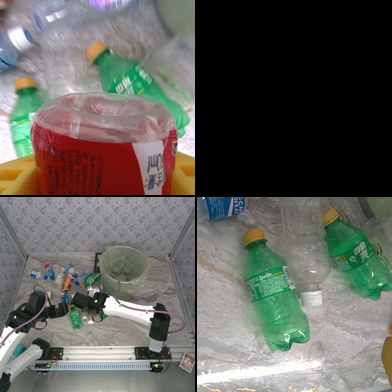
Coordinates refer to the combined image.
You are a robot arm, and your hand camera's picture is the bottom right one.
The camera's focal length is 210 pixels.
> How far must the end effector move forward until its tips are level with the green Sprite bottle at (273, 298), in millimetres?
About 140 mm.
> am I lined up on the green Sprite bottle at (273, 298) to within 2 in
Nope.
